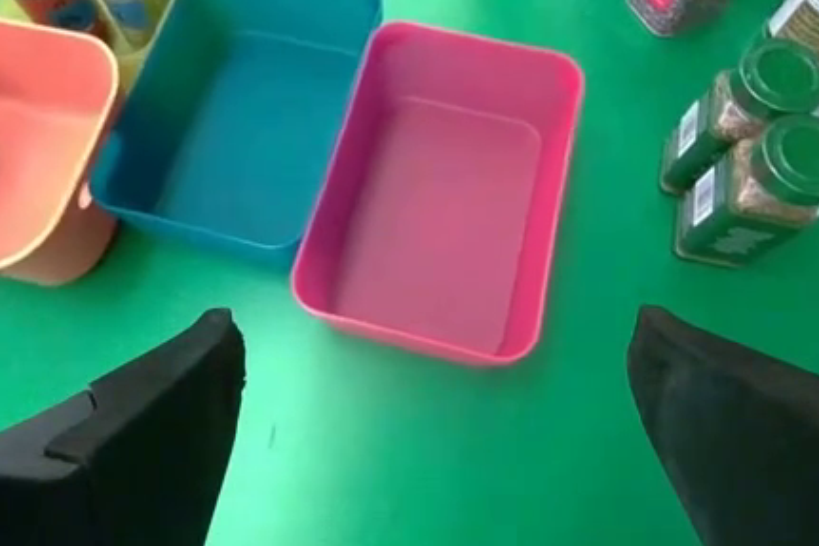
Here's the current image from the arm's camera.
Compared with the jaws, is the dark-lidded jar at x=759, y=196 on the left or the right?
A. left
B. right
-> B
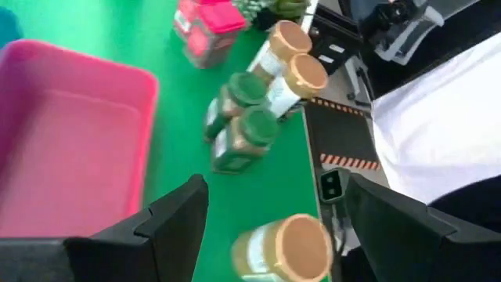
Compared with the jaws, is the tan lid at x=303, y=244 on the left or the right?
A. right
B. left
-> A
